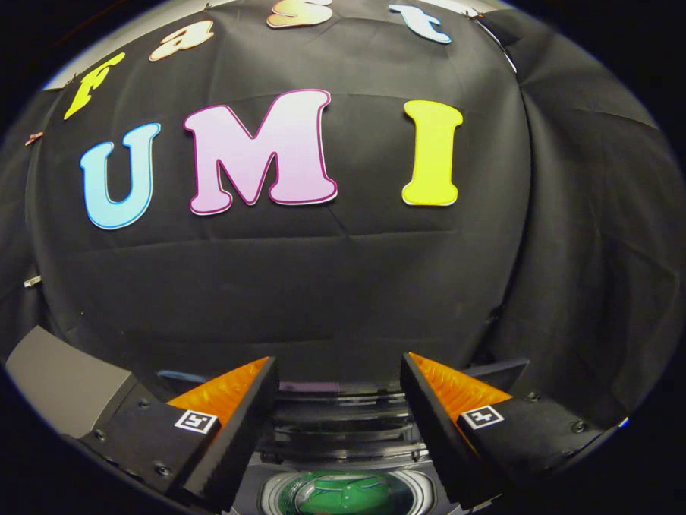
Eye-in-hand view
Input: Find the distance between the black cloth wall located at (319, 282) and the camera.
A. 16.0 cm B. 8.4 cm C. 57.9 cm D. 30.4 cm
Output: C
Input: Which is the closer of the two, the spot at pixel (421, 260) or the spot at pixel (484, 353)?
A. the spot at pixel (421, 260) B. the spot at pixel (484, 353)
Output: A
Input: distance camera the spot at pixel (301, 161)
A. 31.0 cm B. 49.6 cm
Output: B
Input: Next, the distance between the spot at pixel (300, 215) and the spot at pixel (399, 176).
A. 42.9 cm B. 24.3 cm
Output: B
Input: What depth does the camera see the spot at pixel (313, 136) at?
A. 48.1 cm B. 102.9 cm
Output: A
Input: Range to the spot at pixel (225, 235)?
A. 25.4 cm B. 108.4 cm C. 52.5 cm D. 12.3 cm
Output: C
